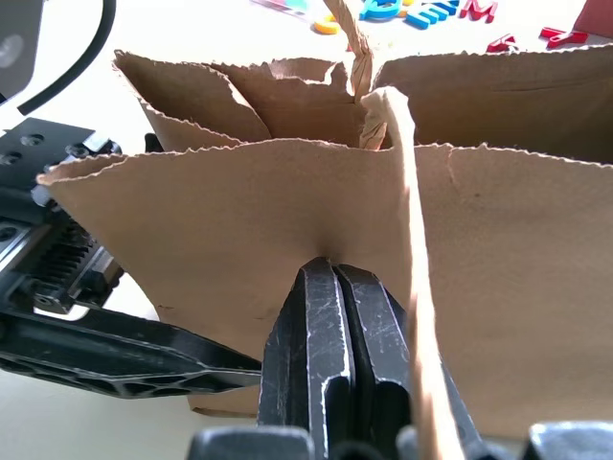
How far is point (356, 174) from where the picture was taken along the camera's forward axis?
0.081 meters

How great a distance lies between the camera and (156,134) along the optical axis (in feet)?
0.329

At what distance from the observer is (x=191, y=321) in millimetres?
116

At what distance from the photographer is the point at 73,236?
0.121 m

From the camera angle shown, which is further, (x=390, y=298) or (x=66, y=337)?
(x=66, y=337)

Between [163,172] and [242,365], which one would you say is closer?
[163,172]

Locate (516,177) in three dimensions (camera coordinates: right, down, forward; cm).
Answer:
(4.6, -1.1, 8.0)

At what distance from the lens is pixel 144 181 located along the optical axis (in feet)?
0.280

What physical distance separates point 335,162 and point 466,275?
0.160 ft

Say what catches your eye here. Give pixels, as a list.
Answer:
- twisted string handle [416,222]

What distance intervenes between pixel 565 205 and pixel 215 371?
99 millimetres

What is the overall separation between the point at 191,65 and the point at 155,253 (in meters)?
0.050

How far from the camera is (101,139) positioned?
0.126 meters

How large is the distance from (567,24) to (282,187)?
53.2 centimetres

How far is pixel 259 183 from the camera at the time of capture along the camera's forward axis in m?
0.085

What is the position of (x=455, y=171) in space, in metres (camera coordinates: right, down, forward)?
(0.033, -0.013, 0.081)

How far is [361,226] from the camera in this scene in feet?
0.298

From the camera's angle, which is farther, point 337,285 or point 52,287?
point 52,287
